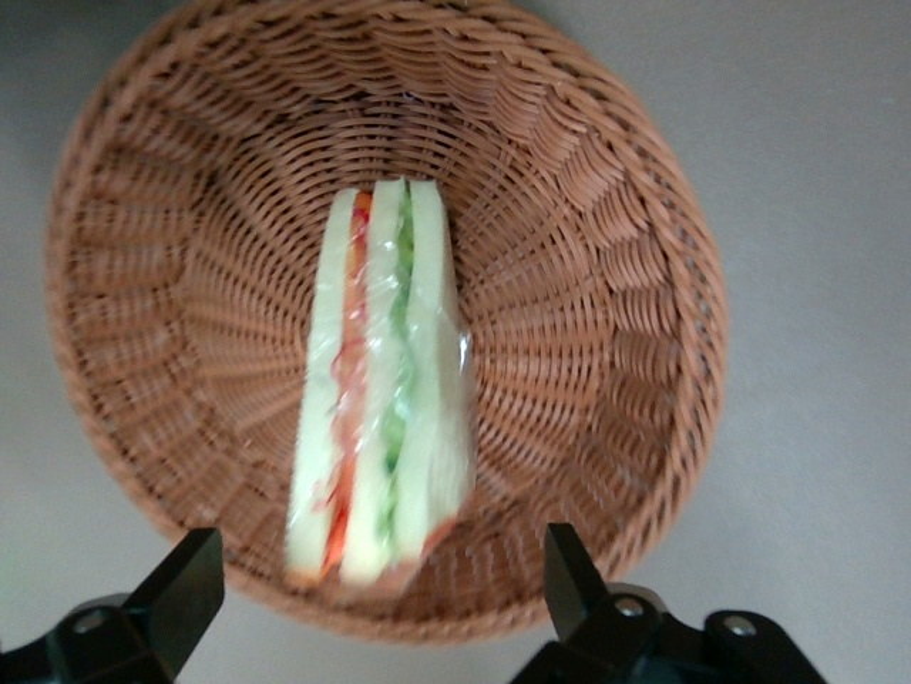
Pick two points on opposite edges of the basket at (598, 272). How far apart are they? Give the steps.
Physical span ≈ 28.4 cm
Edge pixels: (51, 321), (726, 321)
Span in pixels = 726 − 51 = 675 px
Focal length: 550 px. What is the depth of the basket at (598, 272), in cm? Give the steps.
Depth = focal length × physical span / span in pixels = 550 × 28.4 / 675 = 23.1 cm
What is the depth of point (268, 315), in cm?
27.3
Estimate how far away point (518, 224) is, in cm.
23.7
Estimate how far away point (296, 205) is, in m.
0.252
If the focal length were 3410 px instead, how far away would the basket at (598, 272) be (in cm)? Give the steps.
Depth = focal length × physical span / span in pixels = 3410 × 28.4 / 675 = 143.5 cm
